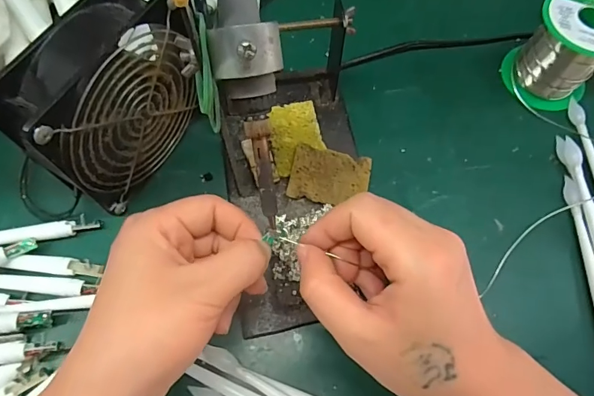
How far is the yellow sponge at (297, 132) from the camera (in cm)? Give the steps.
Opposite edges: (276, 105), (287, 177)
True size: about 5.5 cm
Size in pixels = sqrt((287 - 276)^2 + (177 - 105)^2) = 73 px
Focal length: about 420 px
Depth = focal length * true size / size in pixels = 420 * 5.5 / 73 = 31.6 cm
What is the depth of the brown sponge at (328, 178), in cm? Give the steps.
Opposite edges: (290, 170), (368, 186)
True size: about 5.7 cm
Size in pixels = sqrt((368 - 290)^2 + (186 - 170)^2) = 80 px
Depth = focal length * true size / size in pixels = 420 * 5.7 / 80 = 29.9 cm
